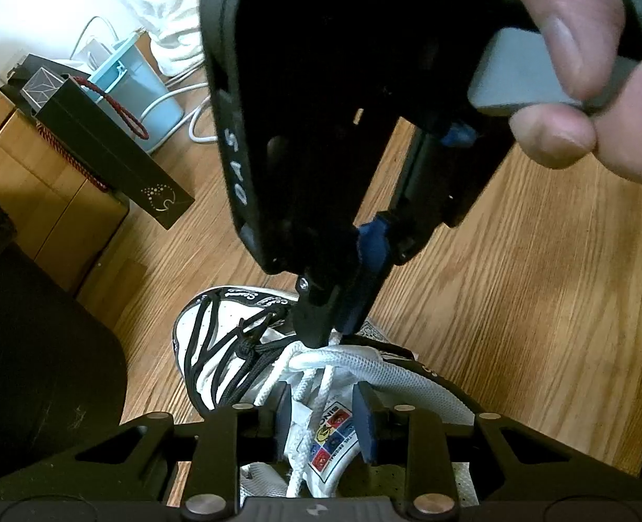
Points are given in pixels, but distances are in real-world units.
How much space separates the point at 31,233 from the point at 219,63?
0.498 m

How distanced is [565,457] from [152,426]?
92 millimetres

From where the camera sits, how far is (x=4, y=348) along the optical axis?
0.216 metres

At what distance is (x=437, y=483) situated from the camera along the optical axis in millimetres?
59

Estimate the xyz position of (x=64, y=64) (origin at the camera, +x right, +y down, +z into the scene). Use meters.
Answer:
(-0.490, -0.394, 0.560)

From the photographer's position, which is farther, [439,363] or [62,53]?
[62,53]

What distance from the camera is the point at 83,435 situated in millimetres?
282

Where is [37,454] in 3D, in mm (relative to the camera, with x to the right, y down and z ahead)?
(-252, 164, 243)

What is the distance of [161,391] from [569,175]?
0.404m

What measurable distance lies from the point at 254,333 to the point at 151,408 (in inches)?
7.00

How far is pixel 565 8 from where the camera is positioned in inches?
1.75

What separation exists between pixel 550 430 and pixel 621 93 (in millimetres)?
204

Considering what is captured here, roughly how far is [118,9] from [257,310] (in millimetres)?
803

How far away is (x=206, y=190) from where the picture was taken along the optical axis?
0.457 meters

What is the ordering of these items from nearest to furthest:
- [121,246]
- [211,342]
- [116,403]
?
[211,342] → [116,403] → [121,246]

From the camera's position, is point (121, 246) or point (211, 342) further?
point (121, 246)

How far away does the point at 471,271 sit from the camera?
0.263 m

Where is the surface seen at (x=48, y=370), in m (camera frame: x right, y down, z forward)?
(-0.228, 0.086, 0.257)

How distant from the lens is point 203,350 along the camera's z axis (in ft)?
0.792

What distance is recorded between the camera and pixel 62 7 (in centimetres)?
54.7

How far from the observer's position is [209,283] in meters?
0.368

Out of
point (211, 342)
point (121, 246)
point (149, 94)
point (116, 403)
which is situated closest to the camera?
point (211, 342)
